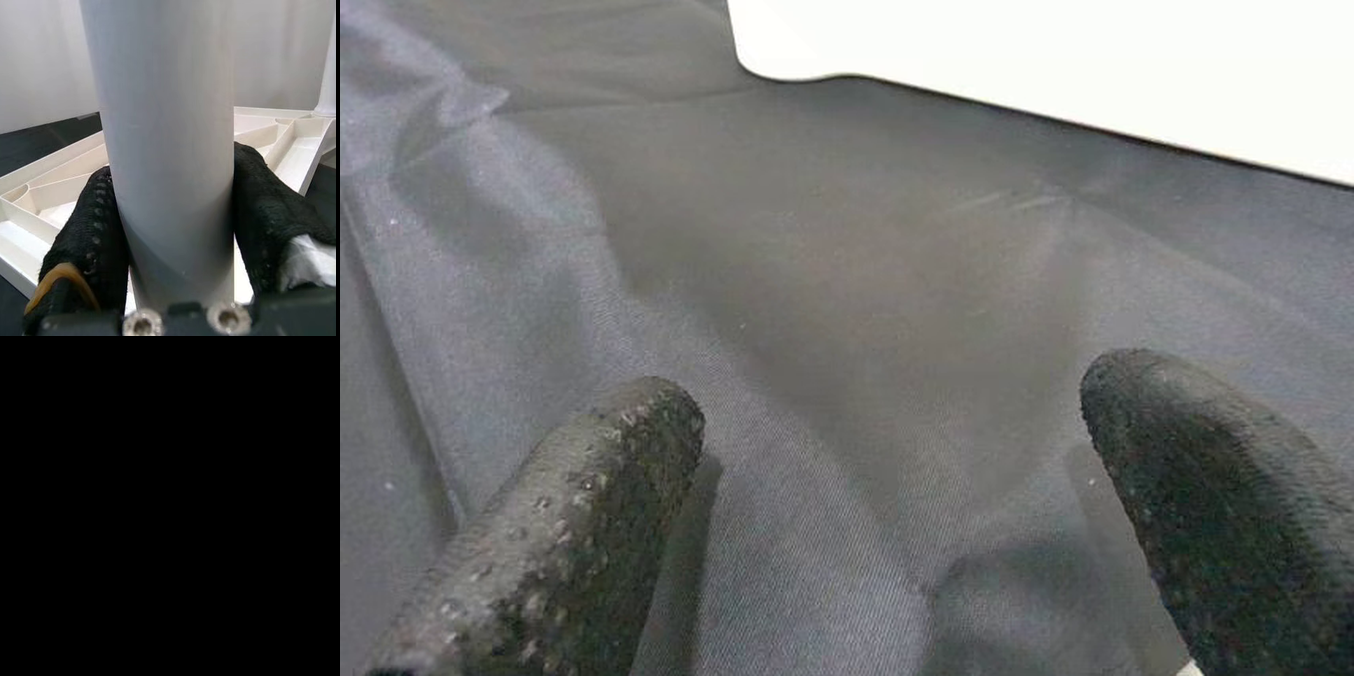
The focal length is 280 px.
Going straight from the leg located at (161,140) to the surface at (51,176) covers 12.5 inches.
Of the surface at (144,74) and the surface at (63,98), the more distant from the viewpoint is the surface at (63,98).
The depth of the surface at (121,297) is 2.7 inches.
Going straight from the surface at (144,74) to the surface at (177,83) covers 0.3 inches.
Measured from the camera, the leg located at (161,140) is 2.4 inches away.
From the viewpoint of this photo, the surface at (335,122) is 17.2 inches away.
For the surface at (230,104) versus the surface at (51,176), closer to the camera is the surface at (230,104).
